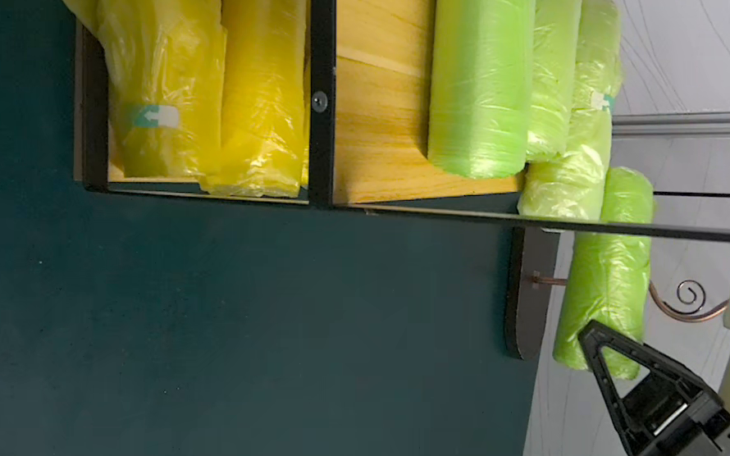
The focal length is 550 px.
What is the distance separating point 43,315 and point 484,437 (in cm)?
54.9

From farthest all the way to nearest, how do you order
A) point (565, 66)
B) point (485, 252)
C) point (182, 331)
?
point (485, 252), point (182, 331), point (565, 66)

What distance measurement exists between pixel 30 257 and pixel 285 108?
0.466 ft

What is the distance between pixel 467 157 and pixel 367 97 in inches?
1.91

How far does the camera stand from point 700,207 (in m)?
0.852

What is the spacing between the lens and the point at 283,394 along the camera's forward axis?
436 mm

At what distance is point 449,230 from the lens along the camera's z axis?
0.605 meters

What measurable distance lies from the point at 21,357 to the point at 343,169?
19.9 centimetres

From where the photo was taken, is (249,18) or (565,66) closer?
(565,66)

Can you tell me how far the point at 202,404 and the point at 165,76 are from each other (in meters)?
0.203

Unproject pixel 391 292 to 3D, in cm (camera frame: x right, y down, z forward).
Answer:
(2.9, 5.6, 53.2)

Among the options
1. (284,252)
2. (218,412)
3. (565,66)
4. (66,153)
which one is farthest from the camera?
(284,252)

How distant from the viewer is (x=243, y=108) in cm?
31.7

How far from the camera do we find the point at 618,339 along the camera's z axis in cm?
36.1

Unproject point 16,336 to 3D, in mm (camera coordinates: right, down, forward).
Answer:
(-163, 47, 298)

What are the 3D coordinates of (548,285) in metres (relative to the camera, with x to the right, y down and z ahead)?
(0.284, 0.081, 0.822)

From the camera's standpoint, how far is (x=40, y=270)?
304 millimetres

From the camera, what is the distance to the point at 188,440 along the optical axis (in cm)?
37.6

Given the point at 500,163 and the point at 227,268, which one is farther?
the point at 227,268

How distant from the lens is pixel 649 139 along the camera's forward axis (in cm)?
93.5

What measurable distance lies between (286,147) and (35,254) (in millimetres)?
131

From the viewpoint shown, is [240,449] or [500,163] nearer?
[500,163]

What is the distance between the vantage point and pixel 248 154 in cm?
32.0
